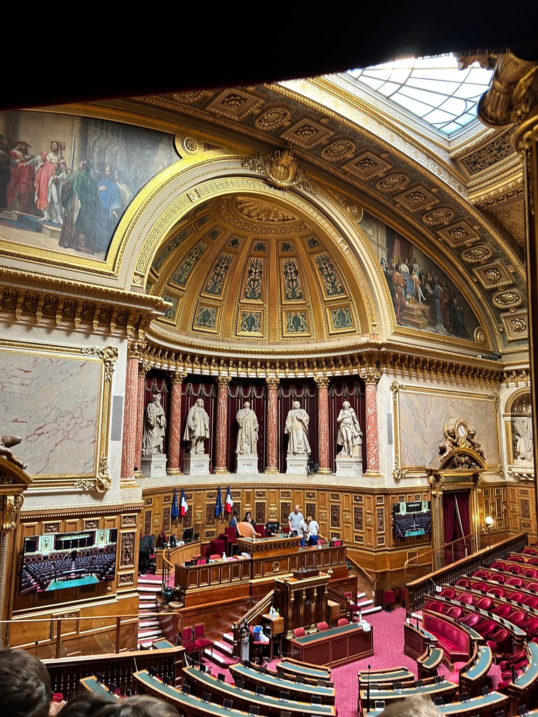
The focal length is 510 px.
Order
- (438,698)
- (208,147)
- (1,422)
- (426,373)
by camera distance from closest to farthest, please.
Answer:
(438,698) → (1,422) → (208,147) → (426,373)

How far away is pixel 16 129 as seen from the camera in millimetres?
12352

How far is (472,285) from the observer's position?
23172 mm

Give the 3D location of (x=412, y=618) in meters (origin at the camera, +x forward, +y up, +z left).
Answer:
(14.41, -7.36, -4.04)

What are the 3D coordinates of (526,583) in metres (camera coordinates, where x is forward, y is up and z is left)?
(15.04, -6.63, -7.59)

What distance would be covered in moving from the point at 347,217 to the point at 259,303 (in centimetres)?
518

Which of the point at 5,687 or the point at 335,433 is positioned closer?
the point at 5,687

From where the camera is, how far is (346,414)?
65.9 feet

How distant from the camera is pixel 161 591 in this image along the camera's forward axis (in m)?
14.0

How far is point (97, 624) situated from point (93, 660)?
2130 mm

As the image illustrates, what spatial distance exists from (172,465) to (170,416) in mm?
1845

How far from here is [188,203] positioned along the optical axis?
1533cm

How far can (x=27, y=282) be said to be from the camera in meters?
11.5

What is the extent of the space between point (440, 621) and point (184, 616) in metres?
6.47

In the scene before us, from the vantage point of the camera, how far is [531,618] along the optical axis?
12086 mm

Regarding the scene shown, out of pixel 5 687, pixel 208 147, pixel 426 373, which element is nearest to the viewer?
pixel 5 687

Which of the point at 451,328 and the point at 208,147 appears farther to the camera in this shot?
the point at 451,328

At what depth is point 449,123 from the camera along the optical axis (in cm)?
1831

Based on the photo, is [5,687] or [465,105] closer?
[5,687]

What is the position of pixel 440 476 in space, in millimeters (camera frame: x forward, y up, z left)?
(19719, -4569, -6627)

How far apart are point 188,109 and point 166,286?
639 cm

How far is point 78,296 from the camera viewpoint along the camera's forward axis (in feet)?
40.2

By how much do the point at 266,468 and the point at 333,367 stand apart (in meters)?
4.90
